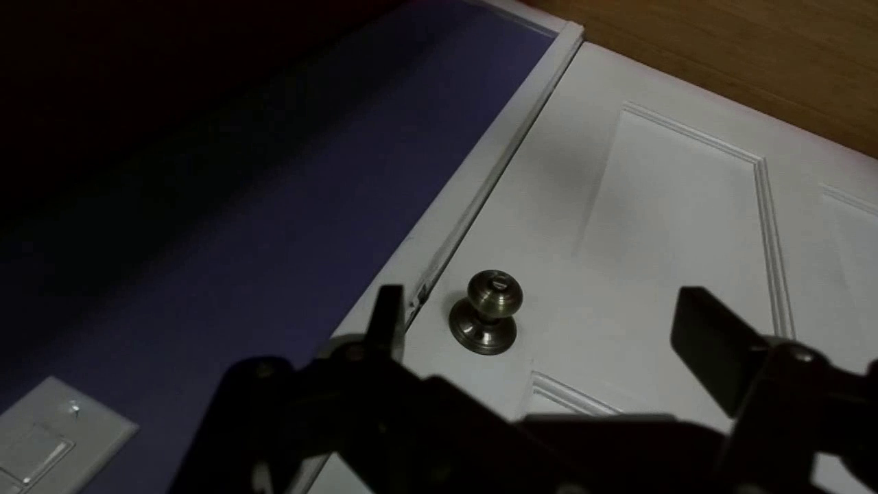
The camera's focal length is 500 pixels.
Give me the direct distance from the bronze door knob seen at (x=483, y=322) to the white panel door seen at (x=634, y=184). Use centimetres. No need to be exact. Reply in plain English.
Measured in 3D, the distance from the bronze door knob seen at (x=483, y=322) to the white panel door seen at (x=634, y=184) is 43 centimetres.

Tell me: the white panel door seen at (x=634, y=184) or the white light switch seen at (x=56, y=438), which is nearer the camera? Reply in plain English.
In the comparison between the white panel door seen at (x=634, y=184) and the white light switch seen at (x=56, y=438), the closer to the camera is the white light switch.

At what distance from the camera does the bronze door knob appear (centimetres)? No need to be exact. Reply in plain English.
The bronze door knob sits 49 centimetres from the camera.

